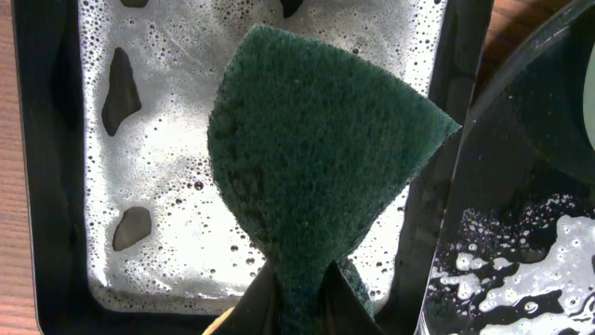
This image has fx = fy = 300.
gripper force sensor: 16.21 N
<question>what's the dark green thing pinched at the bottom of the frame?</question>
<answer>It looks like a soft scrubbing sponge or pad.</answer>
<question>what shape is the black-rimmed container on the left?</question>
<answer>It's rectangular with rounded corners.</answer>
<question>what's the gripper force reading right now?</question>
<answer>16.21 N</answer>
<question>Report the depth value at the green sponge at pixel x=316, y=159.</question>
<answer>8 cm or so.</answer>
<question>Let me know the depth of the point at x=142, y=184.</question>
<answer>Somewhere near 16 cm.</answer>
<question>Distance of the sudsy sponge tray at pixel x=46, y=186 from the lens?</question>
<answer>Roughly 15 cm from the viewpoint.</answer>
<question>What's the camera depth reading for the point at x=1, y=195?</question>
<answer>That's 16 cm.</answer>
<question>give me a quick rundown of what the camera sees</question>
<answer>The gripper at the bottom is pinching a dark green, sponge-like piece over a black rectangular tray covered in soap suds. On the right is another dark, glossy container with patches of foam, and a wood-coloured surface shows at the edges.</answer>
